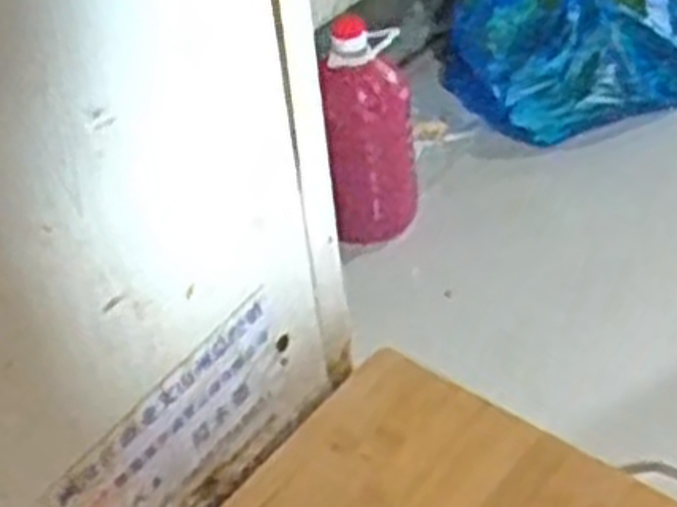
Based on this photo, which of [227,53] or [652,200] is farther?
[652,200]

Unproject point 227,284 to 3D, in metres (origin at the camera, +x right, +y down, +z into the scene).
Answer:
(-0.052, 0.015, 0.557)

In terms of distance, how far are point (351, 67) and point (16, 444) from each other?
1.18m

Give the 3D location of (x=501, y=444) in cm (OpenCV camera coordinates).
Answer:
(8.7, 10.2, 62.5)

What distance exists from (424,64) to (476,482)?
4.884 ft

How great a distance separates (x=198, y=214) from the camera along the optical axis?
520 millimetres

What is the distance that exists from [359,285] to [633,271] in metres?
0.41

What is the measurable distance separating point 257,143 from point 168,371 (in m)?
0.11

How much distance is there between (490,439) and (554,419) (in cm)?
107.0

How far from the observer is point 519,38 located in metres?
1.95

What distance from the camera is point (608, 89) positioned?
188.7cm

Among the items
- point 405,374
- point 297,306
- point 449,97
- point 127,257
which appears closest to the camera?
point 127,257

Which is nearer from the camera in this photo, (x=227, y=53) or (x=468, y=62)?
(x=227, y=53)

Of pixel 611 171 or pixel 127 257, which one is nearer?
pixel 127 257

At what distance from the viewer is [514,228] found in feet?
5.88

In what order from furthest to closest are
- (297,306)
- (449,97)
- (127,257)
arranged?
(449,97), (297,306), (127,257)

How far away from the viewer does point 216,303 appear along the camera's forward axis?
1.817ft

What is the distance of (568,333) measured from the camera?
1697mm

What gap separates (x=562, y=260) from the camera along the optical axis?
1.76 meters

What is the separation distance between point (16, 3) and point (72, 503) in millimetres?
238

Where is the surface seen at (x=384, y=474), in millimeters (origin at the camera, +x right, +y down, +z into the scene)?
(24, 118, 625)

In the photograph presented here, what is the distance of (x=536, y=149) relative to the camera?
1880mm

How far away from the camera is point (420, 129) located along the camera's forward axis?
1.91 m
